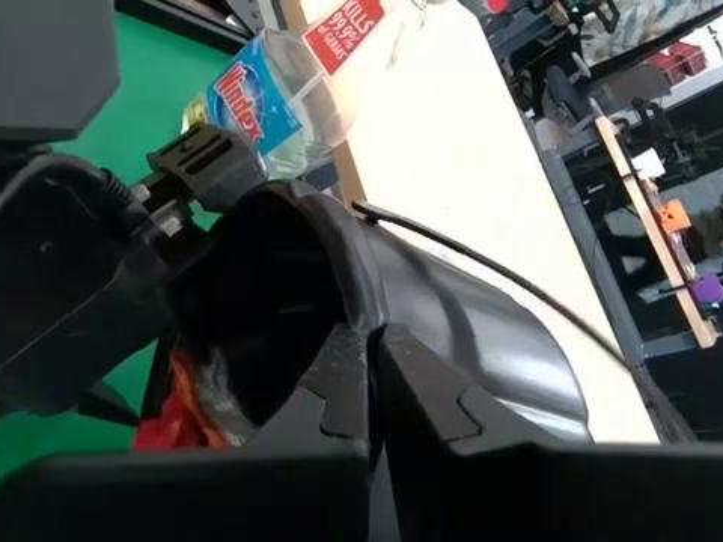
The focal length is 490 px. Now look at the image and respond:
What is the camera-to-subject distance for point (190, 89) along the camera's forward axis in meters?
0.41

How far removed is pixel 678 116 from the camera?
369.4 centimetres

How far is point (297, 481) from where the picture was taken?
0.112ft

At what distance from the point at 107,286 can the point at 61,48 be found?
0.208 feet

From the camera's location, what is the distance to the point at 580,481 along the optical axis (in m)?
0.04

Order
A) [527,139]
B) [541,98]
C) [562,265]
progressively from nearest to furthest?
[562,265]
[527,139]
[541,98]

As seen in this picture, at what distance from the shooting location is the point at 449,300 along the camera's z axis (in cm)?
14.2

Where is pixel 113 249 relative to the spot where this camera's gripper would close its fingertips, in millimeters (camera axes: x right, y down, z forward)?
(-68, -24, 18)

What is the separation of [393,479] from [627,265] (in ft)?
13.19

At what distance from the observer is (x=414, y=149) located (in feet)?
2.16

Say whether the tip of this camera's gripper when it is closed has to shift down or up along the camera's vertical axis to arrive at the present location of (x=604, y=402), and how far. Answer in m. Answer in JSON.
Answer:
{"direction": "down", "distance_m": 0.211}

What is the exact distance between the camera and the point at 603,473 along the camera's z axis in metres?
0.04

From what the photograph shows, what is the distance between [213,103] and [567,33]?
422.4 cm

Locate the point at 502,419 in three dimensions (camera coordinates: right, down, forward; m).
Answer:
(0.018, 0.020, 0.066)

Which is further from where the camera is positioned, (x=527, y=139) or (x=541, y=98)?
(x=541, y=98)

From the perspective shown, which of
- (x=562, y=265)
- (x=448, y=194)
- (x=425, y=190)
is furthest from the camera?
(x=562, y=265)

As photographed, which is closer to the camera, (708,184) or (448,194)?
(448,194)

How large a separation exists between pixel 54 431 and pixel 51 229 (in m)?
0.17

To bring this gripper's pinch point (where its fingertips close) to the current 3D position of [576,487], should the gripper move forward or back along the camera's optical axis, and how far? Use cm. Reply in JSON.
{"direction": "back", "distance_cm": 7.3}

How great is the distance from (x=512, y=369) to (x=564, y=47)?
4418 millimetres

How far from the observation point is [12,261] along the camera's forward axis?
0.12 m

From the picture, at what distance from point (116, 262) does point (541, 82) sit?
14.663 feet

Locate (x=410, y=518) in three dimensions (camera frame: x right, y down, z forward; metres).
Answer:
(0.007, 0.038, 0.076)

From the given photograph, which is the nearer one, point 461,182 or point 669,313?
point 461,182

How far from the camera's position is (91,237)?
0.13 m

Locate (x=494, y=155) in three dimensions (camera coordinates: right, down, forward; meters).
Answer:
(0.239, -0.209, 0.909)

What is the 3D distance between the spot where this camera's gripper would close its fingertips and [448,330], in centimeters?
3.3
